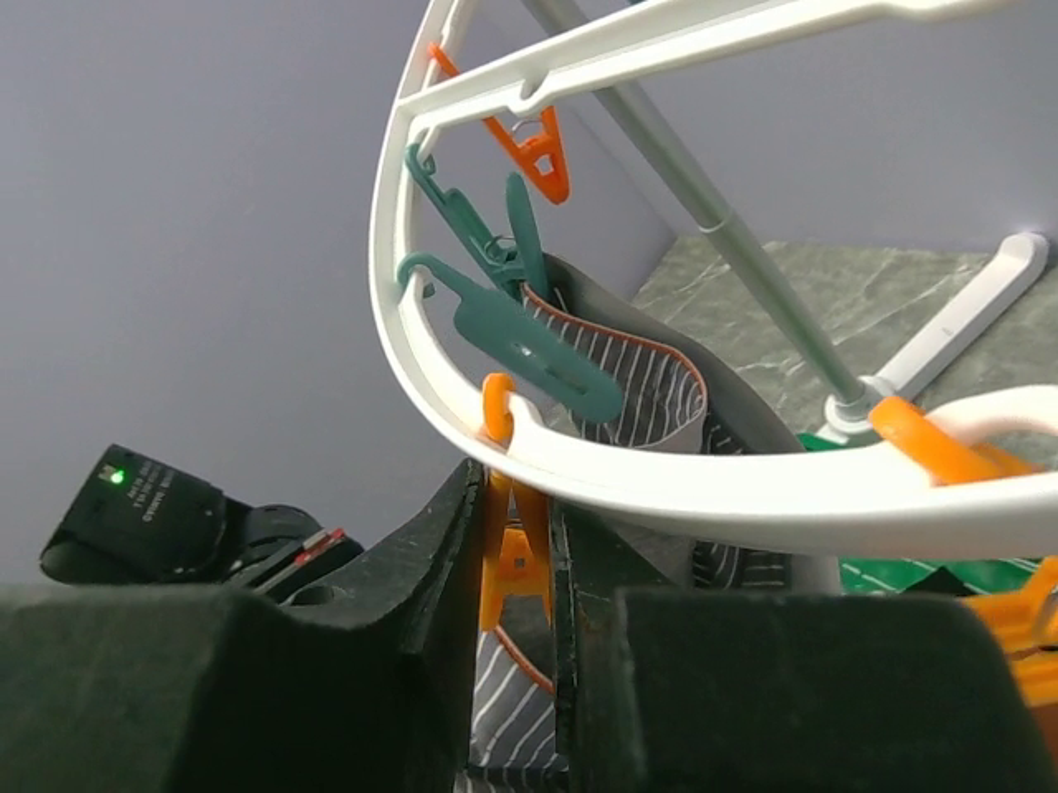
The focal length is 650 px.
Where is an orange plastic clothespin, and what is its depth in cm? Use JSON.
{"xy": [956, 463], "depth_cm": 8.0}
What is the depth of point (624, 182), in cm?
89.9
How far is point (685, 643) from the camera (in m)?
0.032
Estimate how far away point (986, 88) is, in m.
0.437
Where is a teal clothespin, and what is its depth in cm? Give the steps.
Location: (498, 256)
Endpoints: (408, 146), (518, 283)
Size in the image = sqrt((518 - 408)^2 + (283 - 146)^2) = 176 px
Real size ≈ 5.6 cm
Depth = focal length * real size / size in the image = 650 * 5.6 / 176 = 20.7 cm
